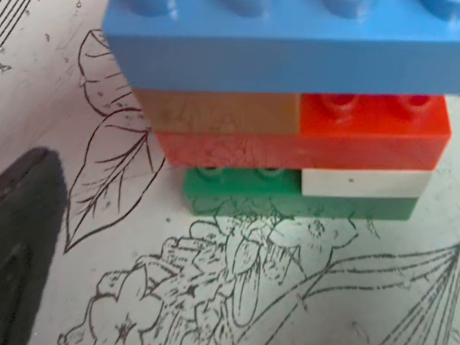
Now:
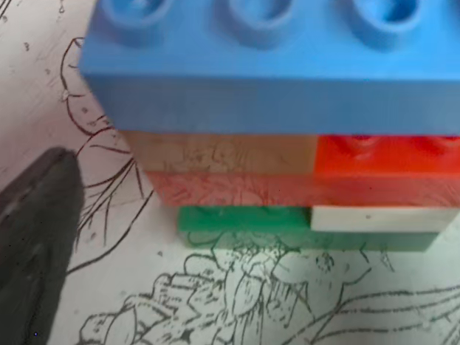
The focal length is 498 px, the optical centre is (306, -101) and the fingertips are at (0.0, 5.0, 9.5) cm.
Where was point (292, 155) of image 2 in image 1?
[279, 113]
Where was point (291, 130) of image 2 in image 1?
[276, 89]
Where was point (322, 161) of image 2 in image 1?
[306, 123]
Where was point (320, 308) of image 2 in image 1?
[311, 268]
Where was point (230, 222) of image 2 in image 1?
[230, 188]
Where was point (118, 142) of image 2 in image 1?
[131, 122]
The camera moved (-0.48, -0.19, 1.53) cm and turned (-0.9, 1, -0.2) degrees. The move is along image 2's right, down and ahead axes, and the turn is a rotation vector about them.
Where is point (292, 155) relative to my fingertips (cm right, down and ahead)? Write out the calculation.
In image 1: (279, 113)
Lens distortion: small
Corrected for the turn = (279, 113) rotated by (0.9, -1, 0.2) degrees = (270, 104)
Shift in y = 104 − 155 = -51 px
Pixels from centre = 104 − (-101) = 205 px
Depth = (focal length × move down − pixels from centre × move ahead) ÷ shift = (498 × (-0.19) − 205 × 1.53) ÷ (-51) = (-94.62 − 313.65) ÷ (-51) = -408.27 ÷ (-51) = 8.0 cm
Right of the camera ≈ -0.2 cm
Down from the camera ≈ 3.9 cm
Offset = (right, down, depth) − fingertips = (-0.2, 3.9, 8.0) − (0.0, 5.0, 9.5) = (-0.2, -1.1, -1.5) cm
Would closing now pinch that exact spot? maybe
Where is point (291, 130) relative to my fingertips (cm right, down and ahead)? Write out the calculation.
In image 1: (276, 89)
Lens distortion: small
Corrected for the turn = (276, 89) rotated by (0.9, -1, 0.2) degrees = (267, 80)
Shift in y = 80 − 130 = -50 px
Pixels from centre = 80 − (-101) = 181 px
Depth = (focal length × move down − pixels from centre × move ahead) ÷ shift = (498 × (-0.19) − 181 × 1.53) ÷ (-50) = (-94.62 − 276.93) ÷ (-50) = -371.55 ÷ (-50) = 7.4 cm
Right of the camera ≈ -0.2 cm
Down from the camera ≈ 3.2 cm
Offset = (right, down, depth) − fingertips = (-0.2, 3.2, 7.4) − (0.0, 5.0, 9.5) = (-0.2, -1.8, -2.1) cm
Would closing now pinch that exact spot? no
